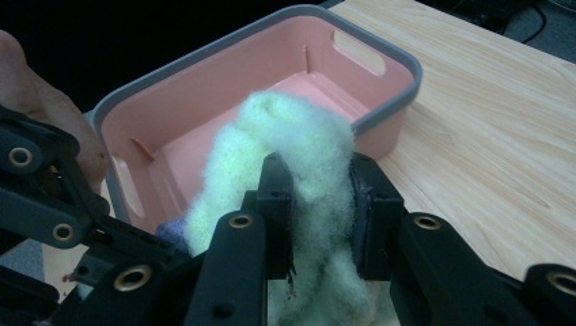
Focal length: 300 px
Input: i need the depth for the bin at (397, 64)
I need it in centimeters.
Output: 26.9 centimeters
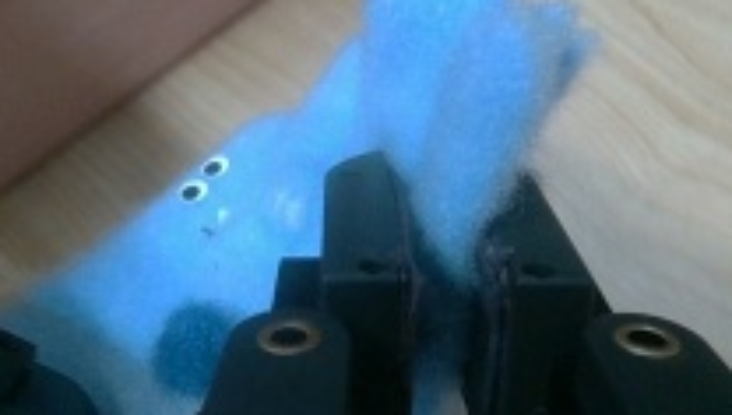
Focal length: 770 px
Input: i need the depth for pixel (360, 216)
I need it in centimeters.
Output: 8.4 centimeters
